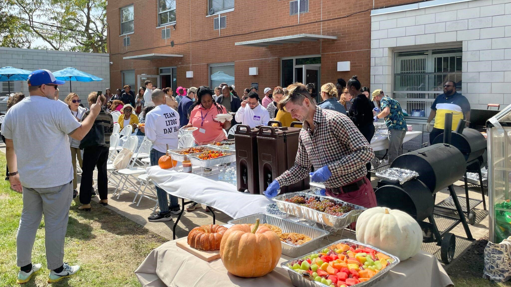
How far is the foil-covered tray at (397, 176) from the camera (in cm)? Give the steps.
Opposite edges: (377, 171), (415, 177)
Real size ≈ 35.4 cm
Apparent size = √((415 - 377)² + (177 - 171)²) = 38 px
Focal length ≈ 410 px
Depth = focal length × real size / apparent size = 410 × 35.4 / 38 = 381.9 cm
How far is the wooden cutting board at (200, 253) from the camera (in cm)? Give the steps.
Opposite edges: (176, 241), (219, 258)
Real size ≈ 28.6 cm
Apparent size = √((219 - 176)² + (258 - 241)²) = 46 px
Depth = focal length × real size / apparent size = 410 × 28.6 / 46 = 254.9 cm
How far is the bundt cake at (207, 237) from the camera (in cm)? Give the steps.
Opposite edges: (187, 236), (222, 236)
Real size ≈ 22.4 cm
Apparent size = 222 - 187 = 35 px
Depth = focal length × real size / apparent size = 410 × 22.4 / 35 = 262.4 cm
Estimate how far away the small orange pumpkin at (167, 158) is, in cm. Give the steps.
Opposite edges: (166, 143), (166, 169)
Real size ≈ 29.9 cm
Apparent size = 169 - 143 = 26 px
Depth = focal length × real size / apparent size = 410 × 29.9 / 26 = 471.5 cm
